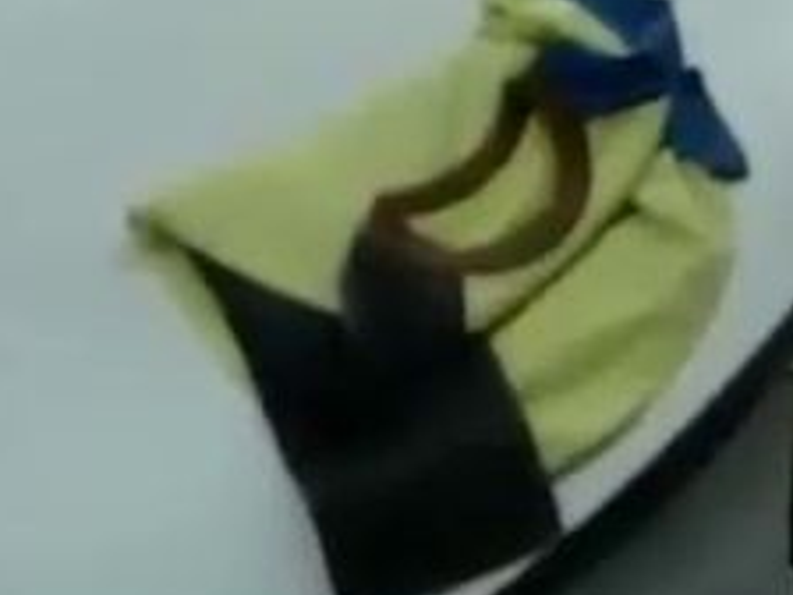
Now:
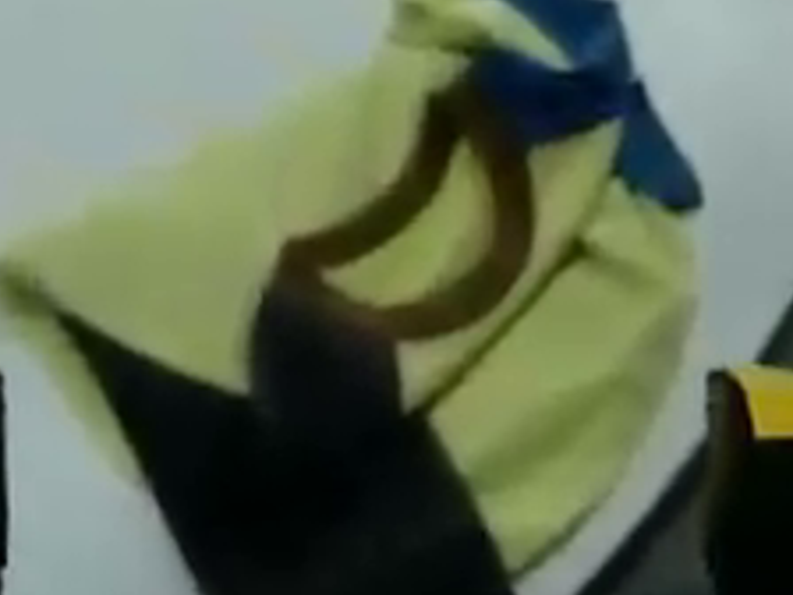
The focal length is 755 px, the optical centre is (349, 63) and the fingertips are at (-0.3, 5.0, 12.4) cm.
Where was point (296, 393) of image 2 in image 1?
[379, 316]
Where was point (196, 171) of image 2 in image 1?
[305, 140]
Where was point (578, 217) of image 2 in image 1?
[630, 179]
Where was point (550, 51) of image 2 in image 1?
[610, 40]
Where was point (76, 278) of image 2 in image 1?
[204, 223]
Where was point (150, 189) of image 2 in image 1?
[266, 154]
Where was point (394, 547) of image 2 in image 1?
[452, 446]
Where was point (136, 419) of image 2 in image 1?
[248, 334]
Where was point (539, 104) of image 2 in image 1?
[598, 84]
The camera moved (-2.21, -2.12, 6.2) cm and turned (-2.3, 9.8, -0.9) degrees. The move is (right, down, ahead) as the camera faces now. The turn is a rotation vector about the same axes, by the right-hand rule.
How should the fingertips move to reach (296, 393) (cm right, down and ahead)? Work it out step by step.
In image 1: (379, 316)
Lens distortion: too large to triangulate
Depth ~ 23.0 cm
Right of the camera ~ -1.8 cm
Down from the camera ~ 10.8 cm
Offset = (right, down, depth) - fingertips = (-1.8, 10.8, 23.0) - (-0.3, 5.0, 12.4) = (-1.5, 5.8, 10.6) cm
Between the fingers? no
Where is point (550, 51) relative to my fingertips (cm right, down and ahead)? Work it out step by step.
In image 1: (610, 40)
Lens distortion: too large to triangulate
Depth ~ 36.1 cm
Right of the camera ~ 9.8 cm
Down from the camera ~ -0.6 cm
Offset = (right, down, depth) - fingertips = (9.8, -0.6, 36.1) - (-0.3, 5.0, 12.4) = (10.1, -5.6, 23.7) cm
Between the fingers? no
